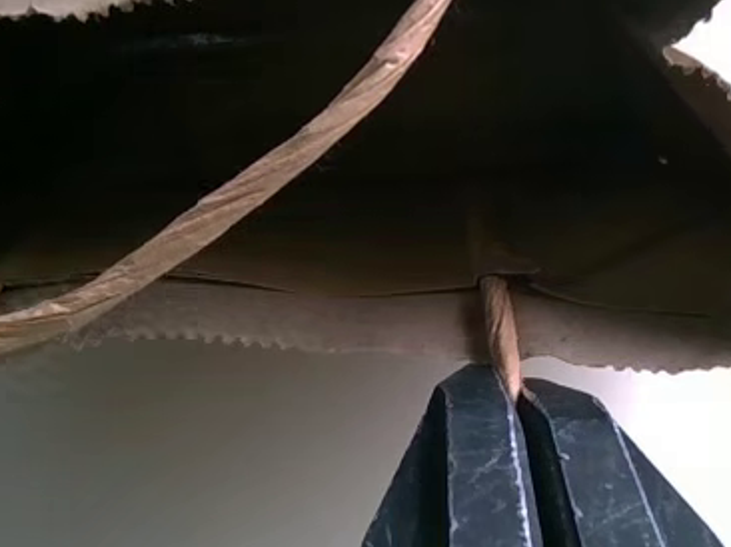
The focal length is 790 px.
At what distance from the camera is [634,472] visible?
0.223ft

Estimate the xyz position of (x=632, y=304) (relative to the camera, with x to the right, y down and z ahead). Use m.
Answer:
(0.037, 0.004, 0.106)

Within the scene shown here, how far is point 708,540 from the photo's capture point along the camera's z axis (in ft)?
0.20

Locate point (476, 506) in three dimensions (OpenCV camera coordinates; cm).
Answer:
(0.9, 2.0, 6.5)

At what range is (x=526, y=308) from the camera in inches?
4.26

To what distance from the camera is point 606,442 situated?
0.234ft

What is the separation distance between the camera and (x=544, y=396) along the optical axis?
8.0 centimetres

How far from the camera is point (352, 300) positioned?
0.376 ft

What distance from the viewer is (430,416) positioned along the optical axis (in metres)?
0.08

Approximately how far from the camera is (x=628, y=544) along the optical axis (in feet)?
0.20

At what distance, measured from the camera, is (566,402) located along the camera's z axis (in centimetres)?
7.8

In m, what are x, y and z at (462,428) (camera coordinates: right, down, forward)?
(0.009, 0.015, 0.074)

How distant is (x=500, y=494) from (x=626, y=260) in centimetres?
5.5
